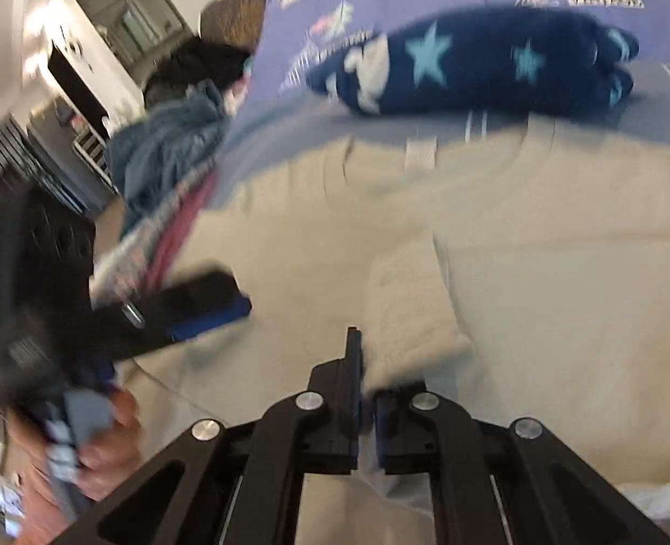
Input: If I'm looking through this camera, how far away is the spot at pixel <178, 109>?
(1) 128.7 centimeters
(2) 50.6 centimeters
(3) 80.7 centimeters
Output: (3)
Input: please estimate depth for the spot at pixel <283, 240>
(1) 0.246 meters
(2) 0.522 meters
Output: (1)
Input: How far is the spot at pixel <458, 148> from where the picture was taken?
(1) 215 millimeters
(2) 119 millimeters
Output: (1)
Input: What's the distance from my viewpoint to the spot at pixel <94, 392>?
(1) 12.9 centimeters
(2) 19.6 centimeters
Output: (1)
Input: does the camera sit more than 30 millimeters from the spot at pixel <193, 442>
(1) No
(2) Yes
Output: (2)
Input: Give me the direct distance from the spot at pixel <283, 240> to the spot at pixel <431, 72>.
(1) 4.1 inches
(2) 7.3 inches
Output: (2)
